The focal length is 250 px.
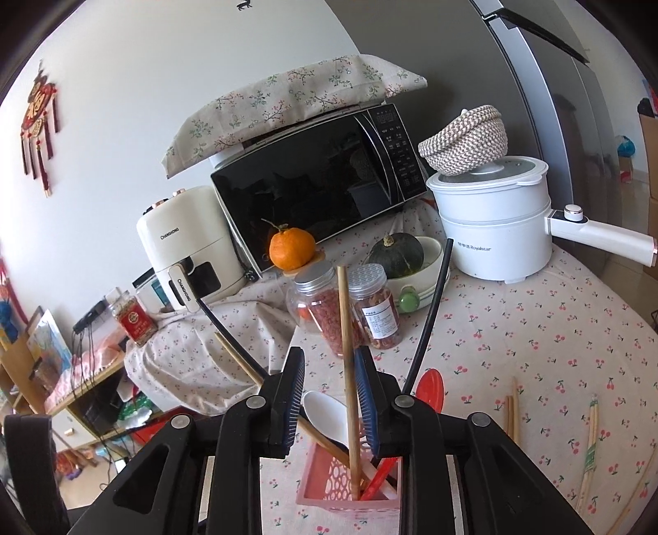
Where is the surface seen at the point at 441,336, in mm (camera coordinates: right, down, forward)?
(163, 70, 345)

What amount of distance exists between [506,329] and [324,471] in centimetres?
29.7

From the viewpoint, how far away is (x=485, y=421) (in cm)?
6.4

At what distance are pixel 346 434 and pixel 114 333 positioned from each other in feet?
3.031

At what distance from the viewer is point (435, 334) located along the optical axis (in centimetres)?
35.4

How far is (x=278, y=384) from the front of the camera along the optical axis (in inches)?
3.67

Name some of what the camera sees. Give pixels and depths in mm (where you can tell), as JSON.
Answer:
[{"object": "microwave", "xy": [321, 185], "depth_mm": 508}, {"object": "wooden chopstick", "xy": [348, 371]}]

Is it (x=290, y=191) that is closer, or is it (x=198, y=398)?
(x=290, y=191)

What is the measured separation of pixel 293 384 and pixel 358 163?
52.4cm

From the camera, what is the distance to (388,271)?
40.6cm

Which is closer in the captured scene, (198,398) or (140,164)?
(198,398)

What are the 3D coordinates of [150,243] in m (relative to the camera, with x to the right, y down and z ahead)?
(-0.444, -0.112, 0.501)

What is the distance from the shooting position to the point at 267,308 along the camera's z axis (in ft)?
1.883

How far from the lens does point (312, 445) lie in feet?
0.572

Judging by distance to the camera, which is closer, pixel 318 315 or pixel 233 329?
pixel 318 315

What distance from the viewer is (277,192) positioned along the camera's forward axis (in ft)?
1.601

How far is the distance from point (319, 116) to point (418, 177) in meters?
0.275

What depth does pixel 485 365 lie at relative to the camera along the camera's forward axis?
0.879 feet
